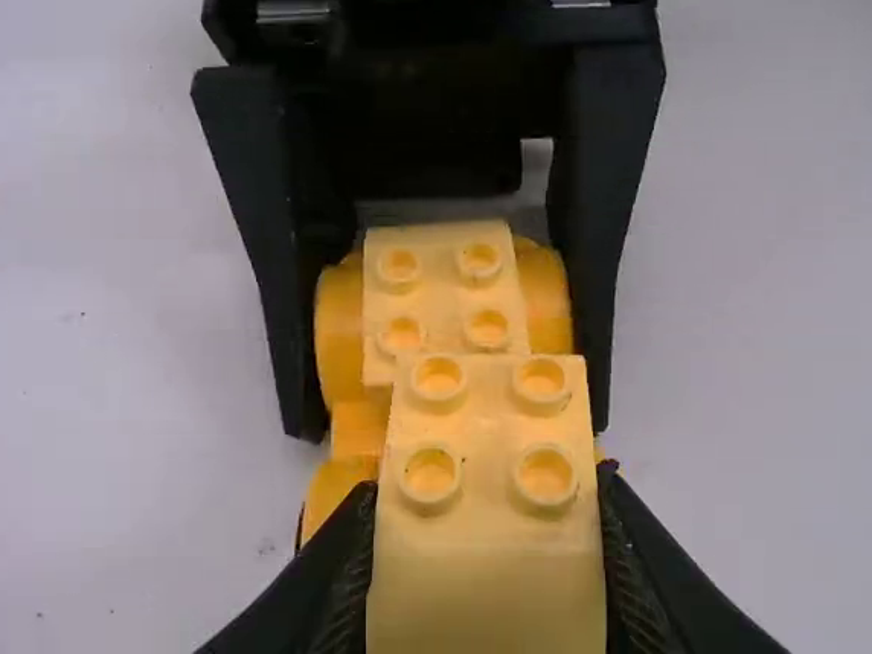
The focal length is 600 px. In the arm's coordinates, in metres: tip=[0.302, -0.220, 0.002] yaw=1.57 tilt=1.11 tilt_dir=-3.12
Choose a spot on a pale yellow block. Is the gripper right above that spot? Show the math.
Pale yellow block: at (442, 291)
Spot straight below the gripper: (487, 510)
Error right in the image ≈ -0.009 m
Error up in the image ≈ 0.042 m
Image right, in the arm's axes = (cos(yaw), sin(yaw)) = (cos(1.57), sin(1.57)) = (0.001, 1.000)
Image up, in the arm's axes = (-sin(yaw), cos(yaw)) = (-1.000, 0.001)
Move = error right · image right + error up · image up = -0.009 · (0.001, 1.000) + 0.042 · (-1.000, 0.001) = (-0.042, -0.009) m
Goal = tip + move = (0.302, -0.220) + (-0.042, -0.009) = (0.260, -0.229) m
Length of the move = √((-0.042)² + (-0.009)²) = 0.043 m
Lined up (within 0.02 m)? 0.043 ≥ 0.02, so no
